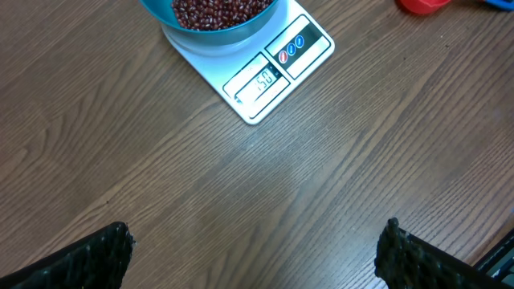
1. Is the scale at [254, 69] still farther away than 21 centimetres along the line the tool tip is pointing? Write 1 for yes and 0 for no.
1
